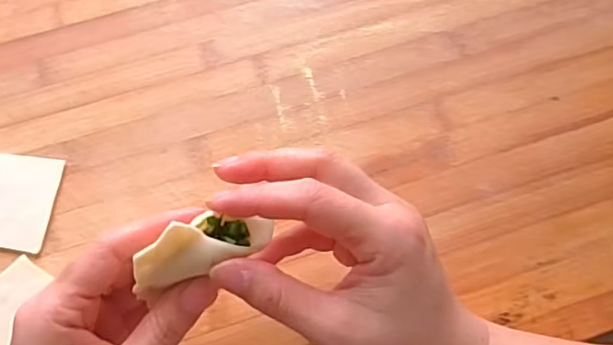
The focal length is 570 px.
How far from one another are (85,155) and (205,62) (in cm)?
9.2

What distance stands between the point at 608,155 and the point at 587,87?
0.045 m

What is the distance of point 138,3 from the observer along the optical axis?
0.374 metres

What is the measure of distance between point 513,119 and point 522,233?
69 millimetres

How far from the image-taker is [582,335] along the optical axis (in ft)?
0.949

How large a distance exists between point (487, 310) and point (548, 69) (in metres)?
0.154

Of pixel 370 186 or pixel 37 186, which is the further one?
pixel 37 186

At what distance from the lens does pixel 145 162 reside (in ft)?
1.071

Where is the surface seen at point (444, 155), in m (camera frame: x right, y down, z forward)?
(0.078, -0.010, 0.325)

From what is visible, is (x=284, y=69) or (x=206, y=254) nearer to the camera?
(x=206, y=254)

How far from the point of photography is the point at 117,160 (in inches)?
12.88

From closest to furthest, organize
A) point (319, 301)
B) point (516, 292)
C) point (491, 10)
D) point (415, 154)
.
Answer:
1. point (319, 301)
2. point (516, 292)
3. point (415, 154)
4. point (491, 10)

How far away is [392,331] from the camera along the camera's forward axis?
0.222 metres

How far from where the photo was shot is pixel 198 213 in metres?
0.234

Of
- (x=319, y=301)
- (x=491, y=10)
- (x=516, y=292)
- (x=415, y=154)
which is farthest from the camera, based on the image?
(x=491, y=10)

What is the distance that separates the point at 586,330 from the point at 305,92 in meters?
0.195

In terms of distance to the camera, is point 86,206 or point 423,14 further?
point 423,14

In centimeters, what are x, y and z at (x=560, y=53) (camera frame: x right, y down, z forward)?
(15.6, -7.4, 35.2)

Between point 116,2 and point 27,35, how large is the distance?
0.061 metres

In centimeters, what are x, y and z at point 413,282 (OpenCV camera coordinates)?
(4.1, 4.2, 22.2)

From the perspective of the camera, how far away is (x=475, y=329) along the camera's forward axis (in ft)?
0.799

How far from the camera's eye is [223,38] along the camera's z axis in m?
0.360

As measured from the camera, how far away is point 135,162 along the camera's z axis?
12.84 inches
